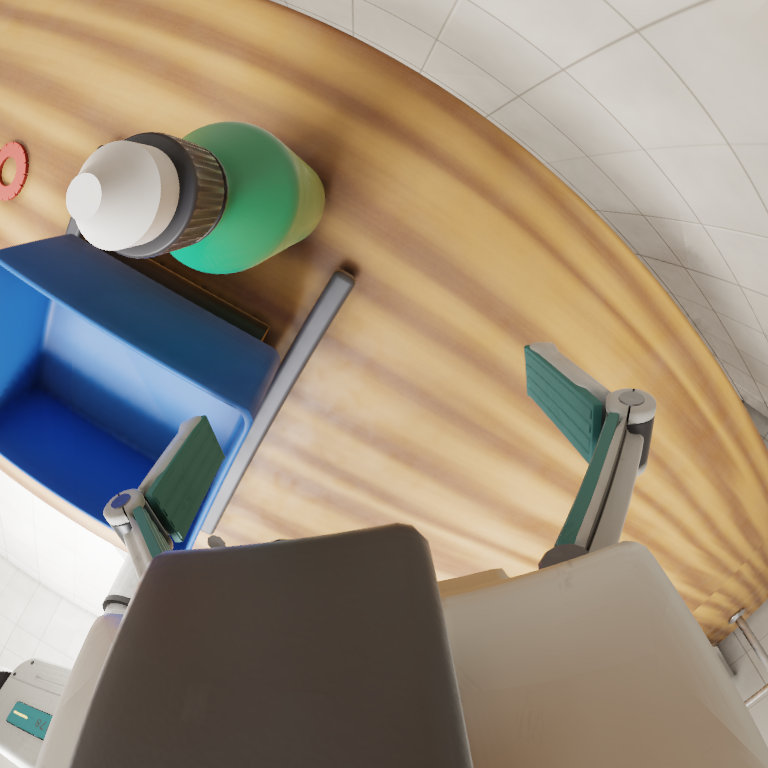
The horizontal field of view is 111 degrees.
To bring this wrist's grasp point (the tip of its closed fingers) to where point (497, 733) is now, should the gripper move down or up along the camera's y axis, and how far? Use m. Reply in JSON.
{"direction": "down", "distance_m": 0.028}

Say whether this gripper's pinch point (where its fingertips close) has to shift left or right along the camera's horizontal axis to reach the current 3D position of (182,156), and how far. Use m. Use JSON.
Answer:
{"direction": "left", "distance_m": 0.041}

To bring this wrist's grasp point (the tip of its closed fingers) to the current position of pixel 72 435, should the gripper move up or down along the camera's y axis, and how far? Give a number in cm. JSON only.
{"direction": "down", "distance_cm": 3.3}

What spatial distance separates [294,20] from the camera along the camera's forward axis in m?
0.199

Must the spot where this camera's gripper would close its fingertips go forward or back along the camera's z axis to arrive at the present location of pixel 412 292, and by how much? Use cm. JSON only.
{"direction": "forward", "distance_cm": 12.4}

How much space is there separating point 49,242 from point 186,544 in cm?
23.3

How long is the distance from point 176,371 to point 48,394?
21.2cm

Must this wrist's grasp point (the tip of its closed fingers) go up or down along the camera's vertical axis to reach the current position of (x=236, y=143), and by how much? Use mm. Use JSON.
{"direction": "up", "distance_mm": 95}

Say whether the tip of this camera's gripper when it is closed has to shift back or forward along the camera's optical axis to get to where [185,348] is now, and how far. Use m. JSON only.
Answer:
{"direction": "forward", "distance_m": 0.025}

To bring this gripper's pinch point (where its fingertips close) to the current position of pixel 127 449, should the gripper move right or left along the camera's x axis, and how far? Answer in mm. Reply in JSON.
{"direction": "left", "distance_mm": 210}

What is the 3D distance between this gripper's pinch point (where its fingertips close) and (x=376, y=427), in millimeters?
174

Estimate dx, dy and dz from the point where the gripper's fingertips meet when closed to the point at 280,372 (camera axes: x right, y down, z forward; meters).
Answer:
(-0.071, -0.018, 0.126)

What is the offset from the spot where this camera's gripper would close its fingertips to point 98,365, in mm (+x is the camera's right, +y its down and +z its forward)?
(-219, -24, 88)

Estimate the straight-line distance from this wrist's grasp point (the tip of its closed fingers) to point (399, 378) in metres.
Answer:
0.155

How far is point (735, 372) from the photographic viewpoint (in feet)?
3.550

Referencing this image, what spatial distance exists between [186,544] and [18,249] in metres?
0.231

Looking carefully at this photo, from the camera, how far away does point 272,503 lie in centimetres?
37.4

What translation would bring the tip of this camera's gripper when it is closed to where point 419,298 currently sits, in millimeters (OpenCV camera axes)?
(35, -74, 126)

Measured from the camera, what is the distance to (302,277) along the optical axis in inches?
11.26

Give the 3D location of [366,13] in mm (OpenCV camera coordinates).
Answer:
(-37, -778, 578)
